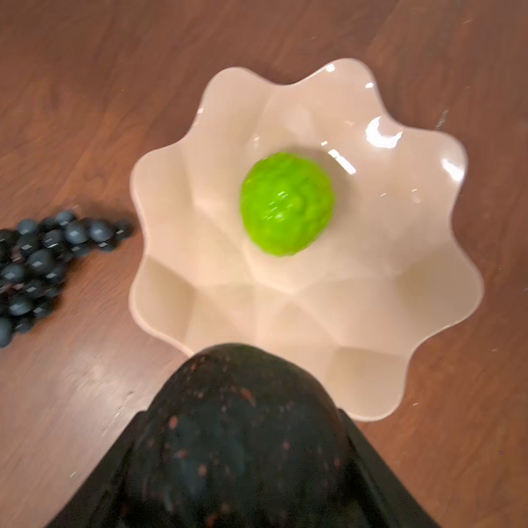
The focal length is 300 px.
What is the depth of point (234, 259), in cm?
26.9
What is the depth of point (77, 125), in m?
0.305
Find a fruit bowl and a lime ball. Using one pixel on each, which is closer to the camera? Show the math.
Fruit bowl: pixel (342, 306), depth ≈ 25.3 cm
Lime ball: pixel (287, 188), depth ≈ 21.0 cm
Comparison: 21.0 < 25.3
Answer: lime ball
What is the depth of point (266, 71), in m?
0.299
